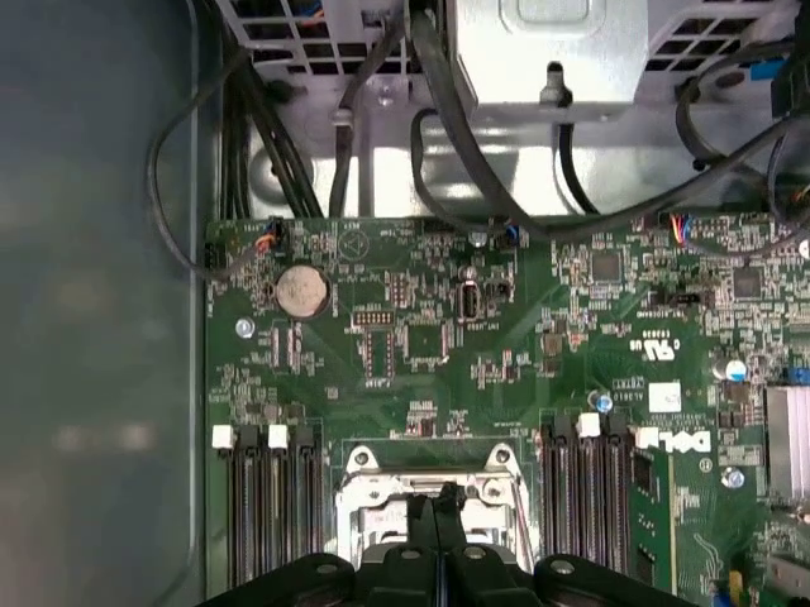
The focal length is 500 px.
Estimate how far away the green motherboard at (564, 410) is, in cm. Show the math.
Physical size: about 22.9 cm
Endpoints: (205, 409), (768, 412)
Size in the image = sqrt((768 - 205)^2 + (412 - 409)^2) = 563 px
Depth = focal length * physical size / size in the image = 500 * 22.9 / 563 = 20.3 cm
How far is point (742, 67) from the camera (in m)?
0.209
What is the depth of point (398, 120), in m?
0.221
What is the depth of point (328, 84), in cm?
22.0
